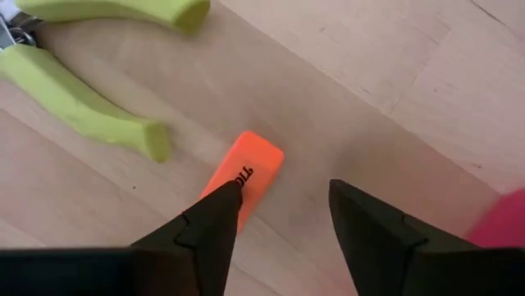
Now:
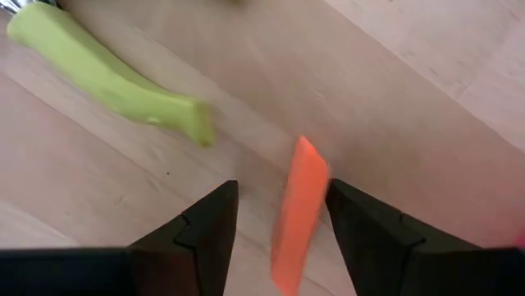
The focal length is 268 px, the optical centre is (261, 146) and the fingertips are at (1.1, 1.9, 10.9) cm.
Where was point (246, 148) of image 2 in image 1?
[204, 163]
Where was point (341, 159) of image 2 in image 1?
[289, 174]
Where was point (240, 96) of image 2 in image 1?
[196, 119]
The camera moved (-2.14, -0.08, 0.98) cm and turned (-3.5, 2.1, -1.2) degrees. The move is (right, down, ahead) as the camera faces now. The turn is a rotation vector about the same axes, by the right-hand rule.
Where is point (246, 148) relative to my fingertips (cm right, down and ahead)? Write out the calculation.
In image 1: (204, 163)
Lens distortion: small
Corrected for the turn = (204, 163) rotated by (3.5, -2.1, 1.2) degrees = (194, 145)
Disparity in x = 194 - 246 = -52 px
Pixels from centre = 194 - 261 = -67 px
Depth = (focal length × move right - pixels from centre × move ahead) / disparity = (268 × (-2.14) - (-67) × 0.98) / (-52) = (-573.52 - (-65.66)) / (-52) = -507.86 / (-52) = 9.8 cm
Right of the camera = (x - centre x) × depth / focal length = (246 - 261) × 9.8 / 268 = -0.5 cm
Down from the camera = (y - centre y) × depth / focal length = (148 - 146) × 9.8 / 268 = 0.1 cm
Offset = (right, down, depth) - fingertips = (-0.5, 0.1, 9.8) - (1.1, 1.9, 10.9) = (-1.6, -1.8, -1.1) cm
Between the fingers? no
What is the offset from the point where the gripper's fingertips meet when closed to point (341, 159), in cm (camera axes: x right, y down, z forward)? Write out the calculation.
In image 1: (289, 174)
Lens distortion: small
Corrected for the turn = (289, 174) rotated by (3.5, -2.1, 1.2) degrees = (279, 158)
Disparity in x = 279 - 341 = -62 px
Pixels from centre = 279 - 261 = 18 px
Depth = (focal length × move right - pixels from centre × move ahead) / disparity = (268 × (-2.14) - 18 × 0.98) / (-62) = (-573.52 - 17.64) / (-62) = -591.16 / (-62) = 9.5 cm
Right of the camera = (x - centre x) × depth / focal length = (341 - 261) × 9.5 / 268 = 2.8 cm
Down from the camera = (y - centre y) × depth / focal length = (159 - 146) × 9.5 / 268 = 0.5 cm
Offset = (right, down, depth) - fingertips = (2.8, 0.5, 9.5) - (1.1, 1.9, 10.9) = (1.7, -1.4, -1.4) cm
Between the fingers? maybe
